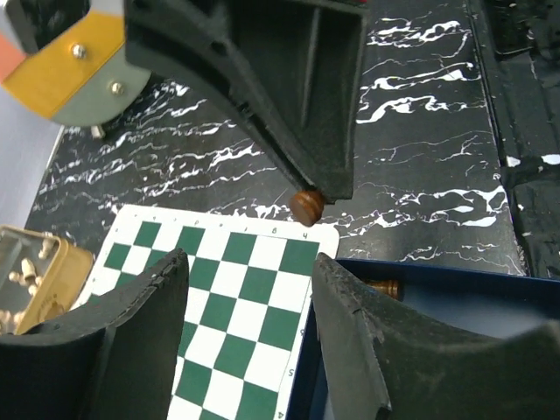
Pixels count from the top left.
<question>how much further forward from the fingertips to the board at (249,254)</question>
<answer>15.3 cm</answer>
